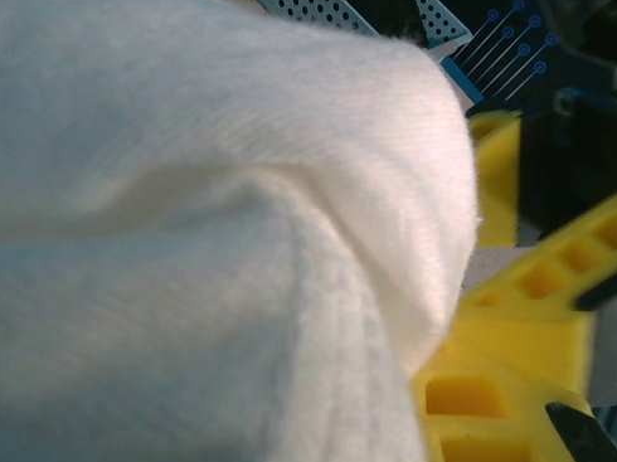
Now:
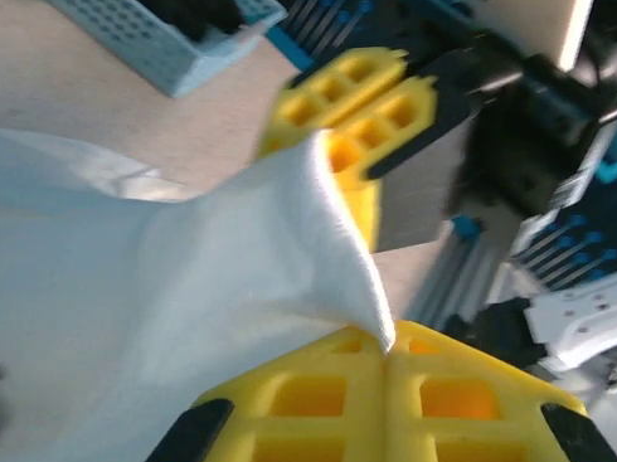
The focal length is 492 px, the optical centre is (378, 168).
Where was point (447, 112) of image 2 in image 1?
moved
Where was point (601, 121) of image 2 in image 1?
moved
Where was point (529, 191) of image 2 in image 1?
moved
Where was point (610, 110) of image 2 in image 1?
moved
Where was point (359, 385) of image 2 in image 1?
on the gripper
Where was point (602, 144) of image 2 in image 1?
out of view
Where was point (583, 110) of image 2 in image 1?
moved
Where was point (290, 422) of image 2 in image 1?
on the gripper
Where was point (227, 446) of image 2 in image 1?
on the gripper
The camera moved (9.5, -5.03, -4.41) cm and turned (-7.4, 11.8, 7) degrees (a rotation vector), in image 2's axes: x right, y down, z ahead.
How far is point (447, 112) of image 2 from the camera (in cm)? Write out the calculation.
In image 1: it moved, so can't triangulate
Depth by eye ~ 14.3 cm
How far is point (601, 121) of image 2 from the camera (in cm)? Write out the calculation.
In image 1: it moved, so can't triangulate
Depth by eye ~ 14.1 cm
